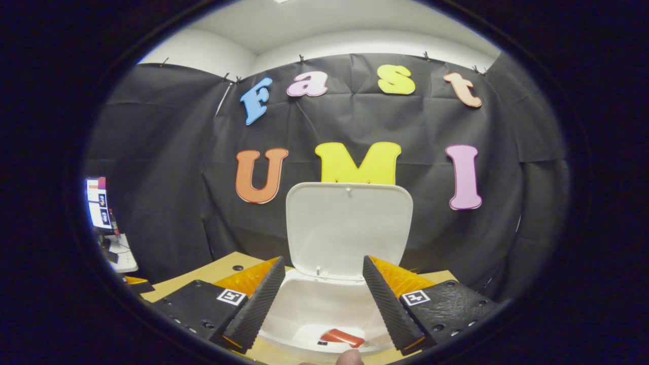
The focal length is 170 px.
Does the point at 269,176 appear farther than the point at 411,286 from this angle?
Yes

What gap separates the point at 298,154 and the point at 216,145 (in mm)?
600

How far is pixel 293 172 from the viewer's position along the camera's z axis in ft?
2.293

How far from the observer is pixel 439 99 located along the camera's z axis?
50.2cm

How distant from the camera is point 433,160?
0.534 meters

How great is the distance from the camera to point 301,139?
0.700 metres

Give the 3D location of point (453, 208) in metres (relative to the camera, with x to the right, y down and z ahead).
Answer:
(0.496, 0.091, 0.488)

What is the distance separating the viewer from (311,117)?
692 mm

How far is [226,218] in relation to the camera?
2.590 feet

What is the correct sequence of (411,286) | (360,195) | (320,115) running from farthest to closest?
(320,115) > (360,195) > (411,286)

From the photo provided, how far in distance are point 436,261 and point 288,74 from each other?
140.3 cm

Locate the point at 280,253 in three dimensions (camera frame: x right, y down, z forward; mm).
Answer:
(-226, 367, 710)

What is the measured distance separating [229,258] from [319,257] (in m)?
0.719

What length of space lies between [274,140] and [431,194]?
755mm

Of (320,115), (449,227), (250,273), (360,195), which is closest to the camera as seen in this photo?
(250,273)

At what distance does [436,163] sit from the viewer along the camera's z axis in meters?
0.527

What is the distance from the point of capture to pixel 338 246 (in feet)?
0.789

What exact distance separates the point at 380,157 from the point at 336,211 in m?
0.453

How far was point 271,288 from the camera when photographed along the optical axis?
9.6 centimetres

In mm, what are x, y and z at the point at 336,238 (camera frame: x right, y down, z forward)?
(16, 89, 239)

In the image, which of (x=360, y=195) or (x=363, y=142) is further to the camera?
(x=363, y=142)

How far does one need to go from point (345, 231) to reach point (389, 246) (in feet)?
0.246
